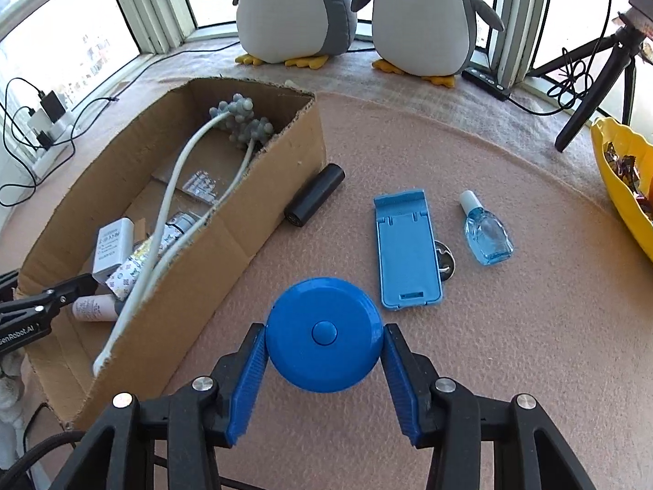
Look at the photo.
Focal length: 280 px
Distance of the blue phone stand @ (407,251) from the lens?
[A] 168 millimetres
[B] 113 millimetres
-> A
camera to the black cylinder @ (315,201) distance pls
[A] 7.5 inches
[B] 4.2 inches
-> A
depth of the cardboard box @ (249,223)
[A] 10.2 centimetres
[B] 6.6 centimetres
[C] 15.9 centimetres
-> C
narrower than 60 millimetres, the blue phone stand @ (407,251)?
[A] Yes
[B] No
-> A
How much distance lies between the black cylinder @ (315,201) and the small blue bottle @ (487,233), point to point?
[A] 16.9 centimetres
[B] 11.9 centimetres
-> B
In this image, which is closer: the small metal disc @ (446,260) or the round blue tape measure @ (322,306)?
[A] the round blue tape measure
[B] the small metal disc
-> A
